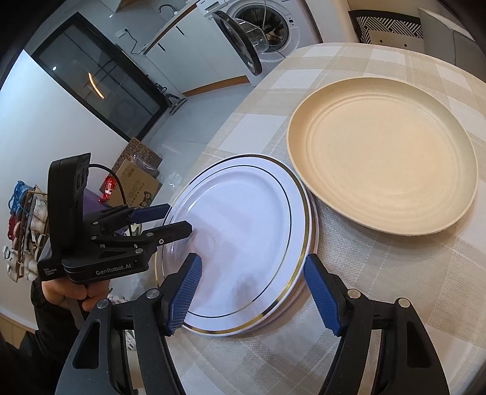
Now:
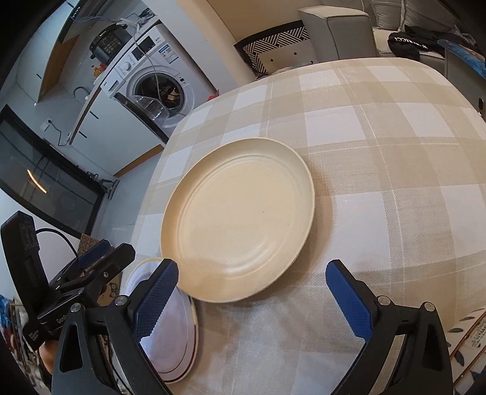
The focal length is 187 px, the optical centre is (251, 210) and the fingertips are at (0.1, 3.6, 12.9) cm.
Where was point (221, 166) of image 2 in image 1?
[370, 95]
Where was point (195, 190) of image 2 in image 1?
[334, 105]
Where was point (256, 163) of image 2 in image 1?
[411, 111]
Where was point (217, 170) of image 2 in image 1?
[364, 97]
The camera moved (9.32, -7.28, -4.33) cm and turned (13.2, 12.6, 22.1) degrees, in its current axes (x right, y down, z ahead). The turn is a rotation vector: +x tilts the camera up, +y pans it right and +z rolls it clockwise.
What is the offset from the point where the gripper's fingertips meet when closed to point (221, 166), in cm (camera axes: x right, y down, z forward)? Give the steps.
Match in image 1: (370, 95)
Lens distortion: too large to triangulate
Depth by eye ≈ 26.1 cm
Right of the camera ≈ -4.3 cm
Down from the camera ≈ -6.4 cm
Offset = (right, down, depth) - fingertips = (-4.3, -6.4, 26.1) - (0.1, 3.6, 12.9) = (-4.4, -10.0, 13.2) cm
Is that point where the fingertips would close? no
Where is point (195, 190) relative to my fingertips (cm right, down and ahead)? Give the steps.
Match in image 1: (334, 105)
Lens distortion: too large to triangulate
Depth by eye ≈ 26.7 cm
Right of the camera ≈ -8.3 cm
Down from the camera ≈ -2.9 cm
Offset = (right, down, depth) - fingertips = (-8.3, -2.9, 26.7) - (0.1, 3.6, 12.9) = (-8.4, -6.5, 13.8) cm
Is that point where the fingertips would close? no
